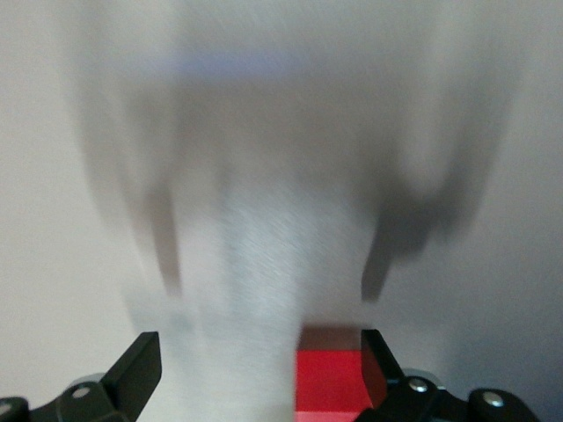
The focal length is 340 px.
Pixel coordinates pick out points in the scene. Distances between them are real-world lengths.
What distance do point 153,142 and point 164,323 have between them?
10.1 centimetres

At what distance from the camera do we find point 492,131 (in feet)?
0.411

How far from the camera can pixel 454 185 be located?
13.6 centimetres

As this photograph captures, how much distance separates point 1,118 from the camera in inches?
5.21

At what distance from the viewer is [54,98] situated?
0.127m

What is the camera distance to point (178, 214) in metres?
0.150

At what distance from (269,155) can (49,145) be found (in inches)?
3.53

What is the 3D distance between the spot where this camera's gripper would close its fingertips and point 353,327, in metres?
0.049

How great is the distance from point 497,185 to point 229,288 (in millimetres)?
128

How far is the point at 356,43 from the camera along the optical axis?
11.3 centimetres

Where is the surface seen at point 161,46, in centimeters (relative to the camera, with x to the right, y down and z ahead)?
(-4.2, -5.8, 11.7)

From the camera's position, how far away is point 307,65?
0.118 meters

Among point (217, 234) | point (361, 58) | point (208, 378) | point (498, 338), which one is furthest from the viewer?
point (208, 378)

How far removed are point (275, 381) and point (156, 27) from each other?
0.191 meters

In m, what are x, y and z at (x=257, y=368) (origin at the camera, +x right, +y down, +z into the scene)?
(-0.015, 0.092, 0.198)

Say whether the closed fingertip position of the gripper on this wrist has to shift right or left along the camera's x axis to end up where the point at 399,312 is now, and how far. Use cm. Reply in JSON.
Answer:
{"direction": "right", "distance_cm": 6.9}

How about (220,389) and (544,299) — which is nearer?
(544,299)

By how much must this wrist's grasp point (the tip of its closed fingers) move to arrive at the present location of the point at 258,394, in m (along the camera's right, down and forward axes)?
(-0.005, 0.054, 0.047)

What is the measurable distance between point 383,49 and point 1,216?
0.584ft

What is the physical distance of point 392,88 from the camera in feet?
0.393

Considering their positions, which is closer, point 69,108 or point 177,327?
point 69,108

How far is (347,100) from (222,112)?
0.046m

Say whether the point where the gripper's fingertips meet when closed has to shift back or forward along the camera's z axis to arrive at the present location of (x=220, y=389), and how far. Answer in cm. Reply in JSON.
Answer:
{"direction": "forward", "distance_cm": 4.6}

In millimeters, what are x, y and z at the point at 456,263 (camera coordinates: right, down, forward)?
(79, 23, 155)

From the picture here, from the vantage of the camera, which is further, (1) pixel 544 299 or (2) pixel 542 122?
(1) pixel 544 299

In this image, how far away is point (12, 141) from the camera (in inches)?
5.40

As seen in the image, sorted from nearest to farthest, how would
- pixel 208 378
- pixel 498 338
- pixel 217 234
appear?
pixel 217 234 → pixel 498 338 → pixel 208 378
